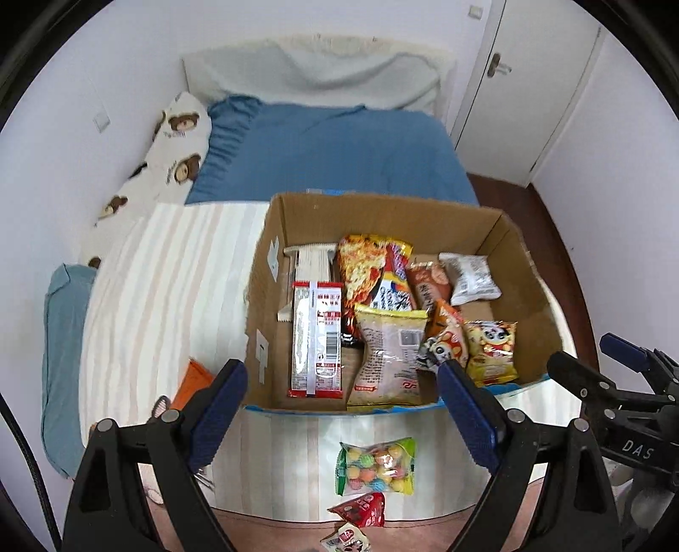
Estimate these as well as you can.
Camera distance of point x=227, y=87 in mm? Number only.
1062

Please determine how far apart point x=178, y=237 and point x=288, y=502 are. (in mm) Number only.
419

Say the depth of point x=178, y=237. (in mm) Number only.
366

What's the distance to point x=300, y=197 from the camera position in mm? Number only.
311

